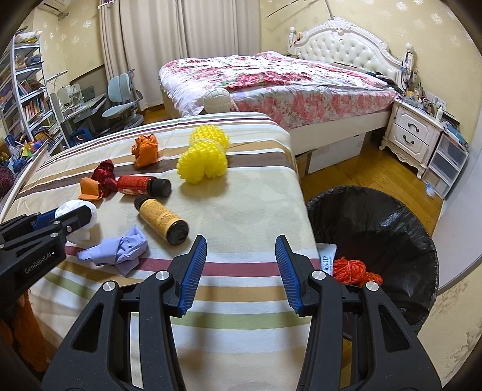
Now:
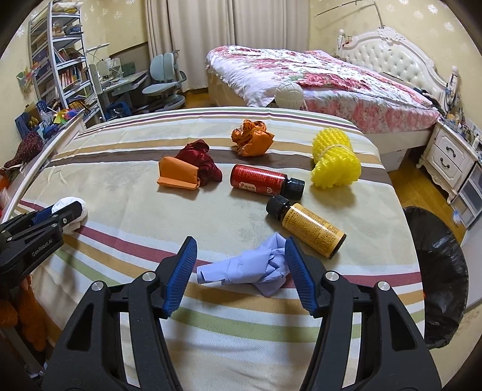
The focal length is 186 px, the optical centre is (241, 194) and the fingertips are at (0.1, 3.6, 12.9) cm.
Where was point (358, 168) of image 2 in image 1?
[222, 157]
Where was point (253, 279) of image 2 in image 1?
[111, 260]
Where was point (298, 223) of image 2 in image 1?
[146, 215]
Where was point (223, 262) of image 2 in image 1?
[91, 248]
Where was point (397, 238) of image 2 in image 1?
[278, 222]
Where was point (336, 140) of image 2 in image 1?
[200, 135]
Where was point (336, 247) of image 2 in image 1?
[168, 233]
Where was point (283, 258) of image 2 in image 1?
[128, 243]
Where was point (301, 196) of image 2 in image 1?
[169, 193]
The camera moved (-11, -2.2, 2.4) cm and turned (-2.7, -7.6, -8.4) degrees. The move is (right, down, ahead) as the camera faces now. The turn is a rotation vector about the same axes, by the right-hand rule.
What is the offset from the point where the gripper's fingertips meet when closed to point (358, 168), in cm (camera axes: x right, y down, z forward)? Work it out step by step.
Same point in image 1: (222, 157)
Lens distortion: too large to triangulate
Depth ≈ 16.0 cm
Right of the camera ≈ 11.8 cm
Down from the camera ≈ -2.6 cm
From the fingertips = (right, down, depth) - fingertips = (11.8, -2.6, 16.0) - (0.1, 3.6, 12.9) = (11.7, -6.2, 3.1) cm
Is that point where the fingertips would close? no
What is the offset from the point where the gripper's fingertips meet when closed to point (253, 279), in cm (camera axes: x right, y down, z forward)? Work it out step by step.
Same point in image 1: (111, 260)
Lens distortion: too large to triangulate
Depth ≈ 11.5 cm
Right of the camera ≈ 0.8 cm
Down from the camera ≈ 5.7 cm
From the fingertips = (right, down, depth) - fingertips = (0.8, 5.7, 11.5) - (0.1, 3.6, 12.9) = (0.7, 2.1, -1.4) cm
Is that point where the fingertips would close? maybe
